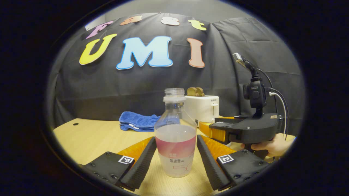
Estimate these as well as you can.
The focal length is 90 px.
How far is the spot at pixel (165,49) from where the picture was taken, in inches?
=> Relative to the camera, the spot at pixel (165,49) sits at a depth of 18.6 inches.
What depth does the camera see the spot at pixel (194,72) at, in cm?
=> In camera coordinates, the spot at pixel (194,72) has a depth of 54.0 centimetres.
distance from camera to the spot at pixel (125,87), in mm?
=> The depth of the spot at pixel (125,87) is 439 millimetres.
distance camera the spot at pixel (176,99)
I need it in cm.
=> The spot at pixel (176,99) lies at roughly 10.6 centimetres from the camera.
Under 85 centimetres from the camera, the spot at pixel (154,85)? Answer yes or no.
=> Yes.
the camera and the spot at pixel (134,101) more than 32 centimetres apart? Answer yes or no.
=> Yes.
